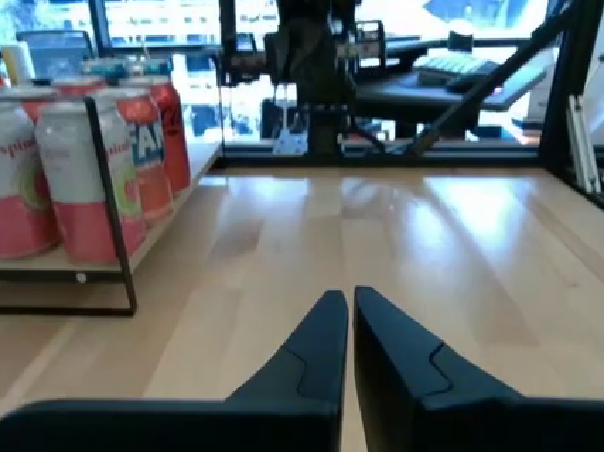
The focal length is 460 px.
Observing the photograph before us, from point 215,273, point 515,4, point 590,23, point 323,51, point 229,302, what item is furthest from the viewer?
point 515,4

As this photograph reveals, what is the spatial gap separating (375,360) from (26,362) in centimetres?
33.8

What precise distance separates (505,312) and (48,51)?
3096 mm

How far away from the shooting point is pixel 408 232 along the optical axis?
0.52m

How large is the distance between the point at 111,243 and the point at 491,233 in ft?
1.30

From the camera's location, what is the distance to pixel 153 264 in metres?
0.46

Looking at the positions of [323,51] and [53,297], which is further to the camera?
[323,51]

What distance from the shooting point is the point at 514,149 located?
29.95 inches

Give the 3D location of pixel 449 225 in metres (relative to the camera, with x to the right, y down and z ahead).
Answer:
(0.171, -0.001, 0.535)

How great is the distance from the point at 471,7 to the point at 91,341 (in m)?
3.55

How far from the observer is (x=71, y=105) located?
1.033ft

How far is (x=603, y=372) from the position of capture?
0.32 metres

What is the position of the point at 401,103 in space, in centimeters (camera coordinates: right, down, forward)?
(20.9, -25.9, 97.3)

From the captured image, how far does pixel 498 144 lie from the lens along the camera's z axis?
789 millimetres

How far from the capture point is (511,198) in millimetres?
614

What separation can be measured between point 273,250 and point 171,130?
162mm

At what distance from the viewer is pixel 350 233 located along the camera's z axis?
1.697 feet

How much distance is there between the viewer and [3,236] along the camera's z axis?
0.36 meters

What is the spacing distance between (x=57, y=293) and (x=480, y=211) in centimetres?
48.0

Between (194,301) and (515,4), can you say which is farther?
(515,4)

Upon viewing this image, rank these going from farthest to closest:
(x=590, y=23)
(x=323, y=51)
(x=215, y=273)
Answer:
(x=590, y=23), (x=323, y=51), (x=215, y=273)

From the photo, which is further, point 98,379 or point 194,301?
point 194,301

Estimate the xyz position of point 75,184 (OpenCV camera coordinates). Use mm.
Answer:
(-166, -31, 333)
